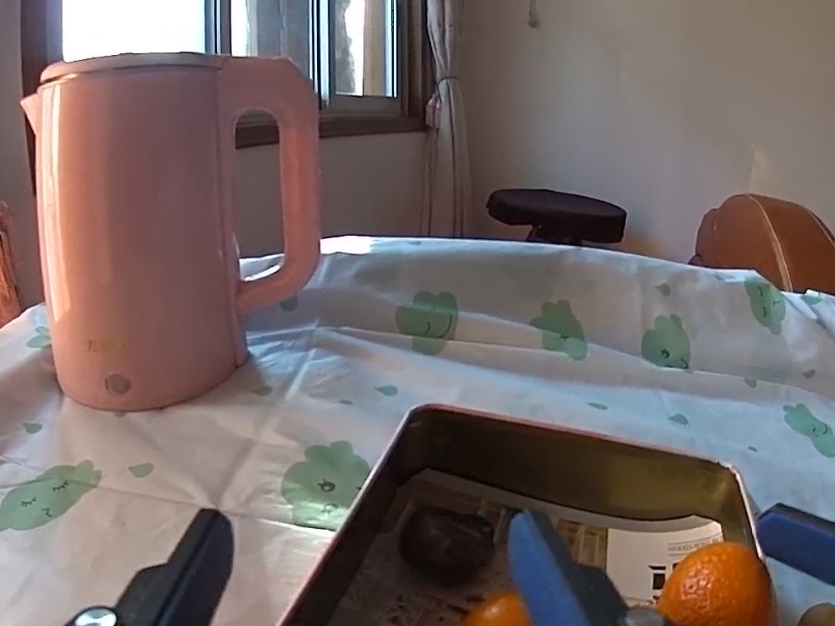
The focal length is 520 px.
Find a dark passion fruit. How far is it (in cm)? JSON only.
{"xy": [447, 544], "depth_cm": 17.9}
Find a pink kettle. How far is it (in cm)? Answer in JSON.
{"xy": [168, 231], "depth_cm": 27.5}
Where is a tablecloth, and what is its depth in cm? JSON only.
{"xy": [130, 451], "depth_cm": 26.1}
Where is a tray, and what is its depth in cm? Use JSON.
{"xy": [553, 436], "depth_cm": 20.8}
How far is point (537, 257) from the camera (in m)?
0.387
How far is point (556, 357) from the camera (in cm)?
33.5
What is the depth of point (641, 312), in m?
0.361
